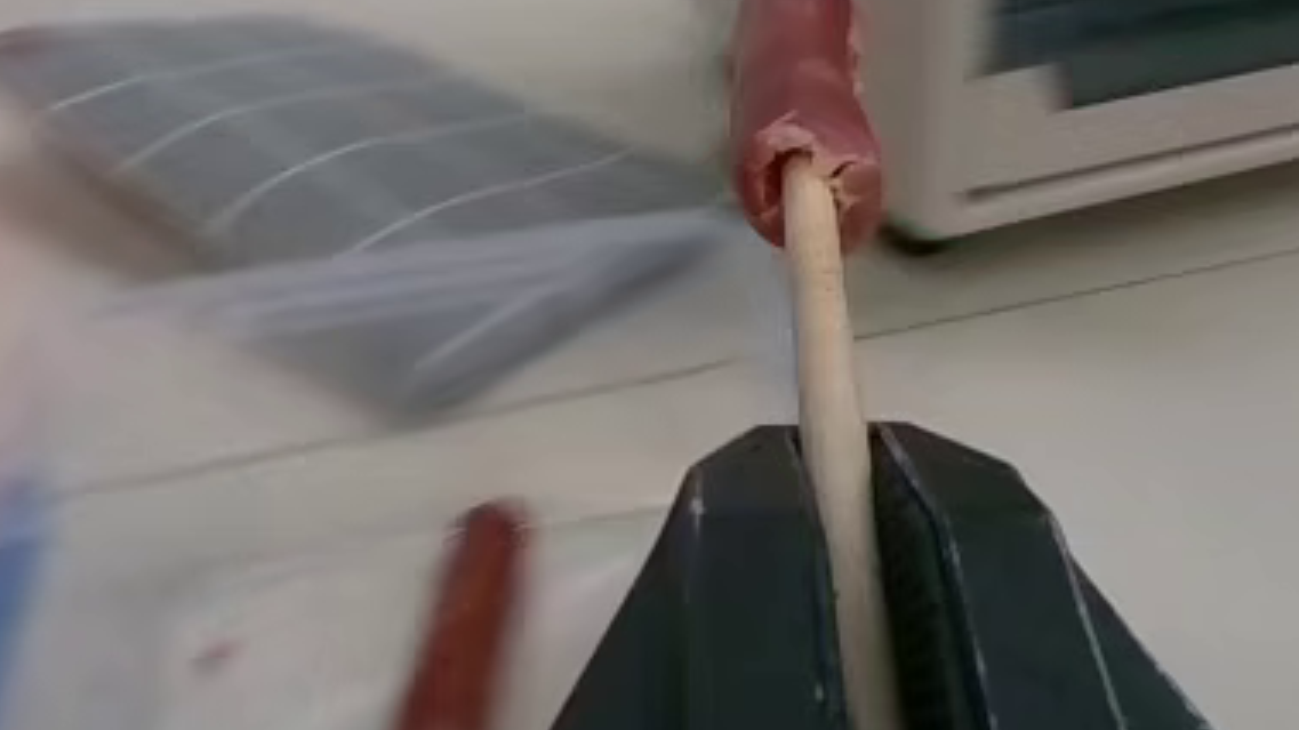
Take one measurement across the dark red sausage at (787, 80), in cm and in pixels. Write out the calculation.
Physical size ≈ 1.4 cm
Edge pixels: (731, 80), (858, 80)
Apparent size = 858 - 731 = 127 px
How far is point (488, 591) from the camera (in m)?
0.25
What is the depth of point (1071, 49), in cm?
31.6
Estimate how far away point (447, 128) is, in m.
0.38
